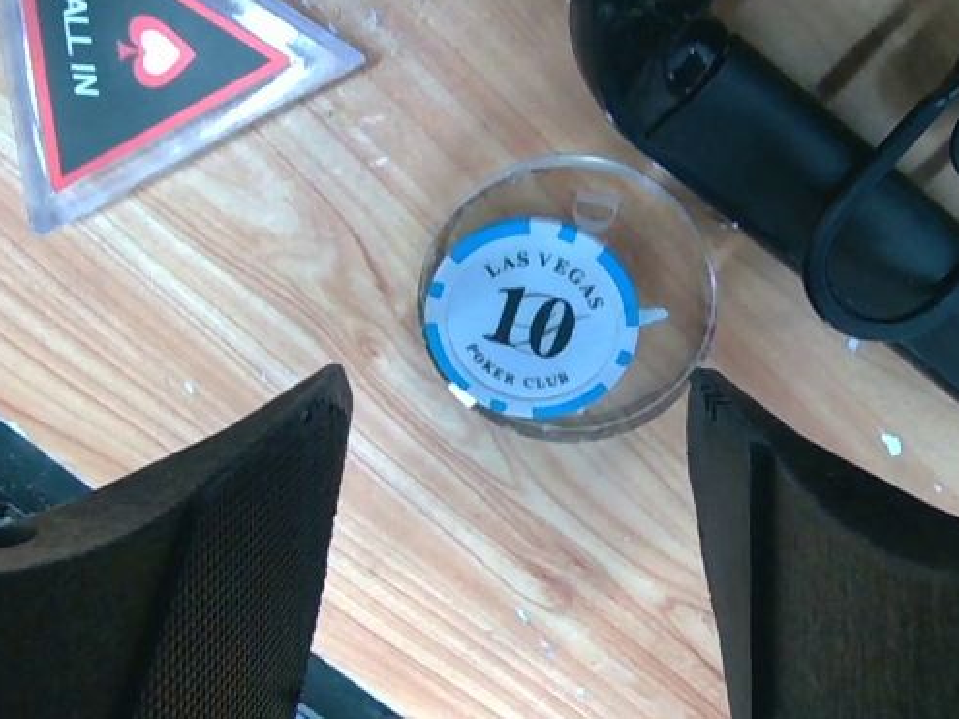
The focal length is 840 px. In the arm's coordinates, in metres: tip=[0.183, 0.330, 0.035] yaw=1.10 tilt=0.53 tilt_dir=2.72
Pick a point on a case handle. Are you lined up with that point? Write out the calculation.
Case handle: pixel (903, 229)
Spot straight below the gripper: (522, 385)
Error right in the image ≈ 0.063 m
Error up in the image ≈ 0.031 m
Image right, in the arm's axes = (cos(yaw), sin(yaw)) = (cos(1.10), sin(1.10)) = (0.454, 0.891)
Image up, in the arm's axes = (-sin(yaw), cos(yaw)) = (-0.891, 0.454)
Move = error right × image right + error up × image up = 0.063 × (0.454, 0.891) + 0.031 × (-0.891, 0.454) = (0.001, 0.070) m
New position = tip + move = (0.183, 0.330) + (0.001, 0.070) = (0.184, 0.400) m
Length of the move = √(0.001² + 0.070²) = 0.070 m
Lined up (within 0.02 m)? 0.070 ≥ 0.02, so no
